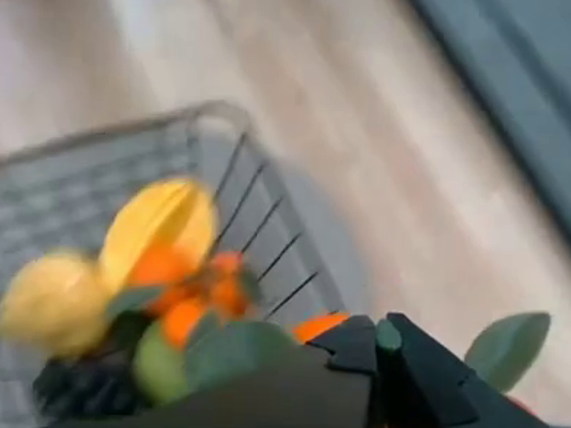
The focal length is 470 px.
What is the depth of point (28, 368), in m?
0.356
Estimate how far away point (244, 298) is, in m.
0.336
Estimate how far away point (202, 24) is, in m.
0.514
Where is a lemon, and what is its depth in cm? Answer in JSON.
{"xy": [53, 306], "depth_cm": 30.9}
